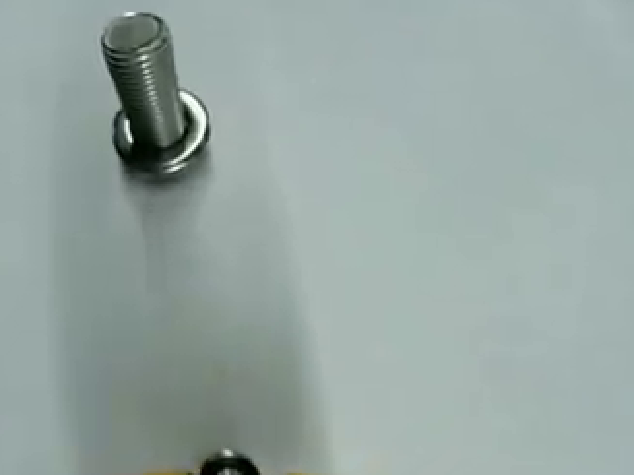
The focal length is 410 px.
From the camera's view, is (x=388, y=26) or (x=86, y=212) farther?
(x=388, y=26)

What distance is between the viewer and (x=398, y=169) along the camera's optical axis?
171 millimetres

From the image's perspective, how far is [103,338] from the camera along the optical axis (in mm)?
125

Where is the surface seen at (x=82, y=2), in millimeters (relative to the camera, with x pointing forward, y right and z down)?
(175, -117, -137)

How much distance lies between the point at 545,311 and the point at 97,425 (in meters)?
0.191

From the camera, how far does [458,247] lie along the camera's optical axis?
16.6cm

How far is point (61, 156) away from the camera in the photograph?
0.471 ft

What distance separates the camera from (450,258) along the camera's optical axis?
0.163 metres

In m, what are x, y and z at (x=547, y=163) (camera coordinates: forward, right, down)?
(0.197, 0.127, -0.043)

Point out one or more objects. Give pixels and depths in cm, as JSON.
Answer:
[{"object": "tabletop", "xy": [458, 214], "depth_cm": 17.1}]

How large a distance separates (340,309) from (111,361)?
83mm

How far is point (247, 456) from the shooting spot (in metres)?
0.123

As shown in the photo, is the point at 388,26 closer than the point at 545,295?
No

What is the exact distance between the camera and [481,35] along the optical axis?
221mm

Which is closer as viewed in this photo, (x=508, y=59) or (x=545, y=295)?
(x=545, y=295)

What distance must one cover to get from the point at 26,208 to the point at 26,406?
0.258ft

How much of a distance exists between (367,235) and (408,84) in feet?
0.279

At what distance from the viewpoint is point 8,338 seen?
117 mm
